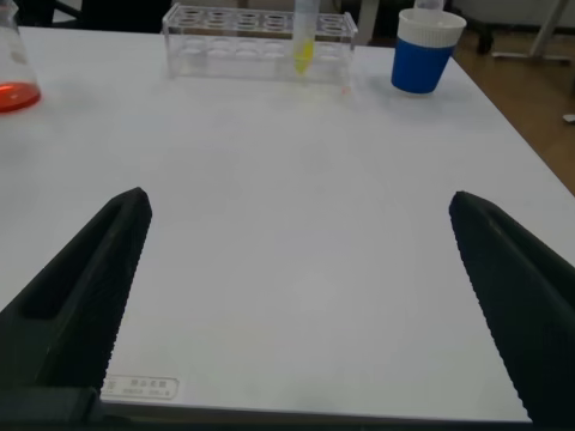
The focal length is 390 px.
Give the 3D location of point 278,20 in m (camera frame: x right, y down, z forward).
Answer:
(-0.012, -0.261, 0.521)

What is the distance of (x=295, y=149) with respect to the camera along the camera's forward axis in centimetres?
40.6

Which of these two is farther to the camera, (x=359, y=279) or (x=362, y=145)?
(x=362, y=145)

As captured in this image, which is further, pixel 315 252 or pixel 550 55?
pixel 550 55

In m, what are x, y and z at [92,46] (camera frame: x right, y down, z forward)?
(-0.296, -0.258, 0.577)

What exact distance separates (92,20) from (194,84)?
794 millimetres

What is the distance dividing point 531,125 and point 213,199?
2.197 m

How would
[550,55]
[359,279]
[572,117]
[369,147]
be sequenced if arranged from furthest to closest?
[550,55], [572,117], [369,147], [359,279]

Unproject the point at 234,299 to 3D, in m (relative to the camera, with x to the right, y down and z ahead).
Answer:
(-0.037, 0.058, 0.265)

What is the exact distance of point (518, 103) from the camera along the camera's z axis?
2.223 metres

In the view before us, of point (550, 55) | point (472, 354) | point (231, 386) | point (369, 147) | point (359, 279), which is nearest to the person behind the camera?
point (231, 386)

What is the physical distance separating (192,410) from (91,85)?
0.433 m

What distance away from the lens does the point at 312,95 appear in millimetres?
500

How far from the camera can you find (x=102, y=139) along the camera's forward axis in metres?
0.394

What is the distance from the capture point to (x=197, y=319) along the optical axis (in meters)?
0.252

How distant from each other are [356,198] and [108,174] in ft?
0.752

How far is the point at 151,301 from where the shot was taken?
10.19 inches

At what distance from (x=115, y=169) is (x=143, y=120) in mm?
92

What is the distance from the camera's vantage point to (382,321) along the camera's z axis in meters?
0.262

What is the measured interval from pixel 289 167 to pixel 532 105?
2.346 metres

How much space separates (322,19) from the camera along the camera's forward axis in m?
0.530

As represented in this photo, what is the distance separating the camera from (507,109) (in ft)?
7.059

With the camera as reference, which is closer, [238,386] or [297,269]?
[238,386]
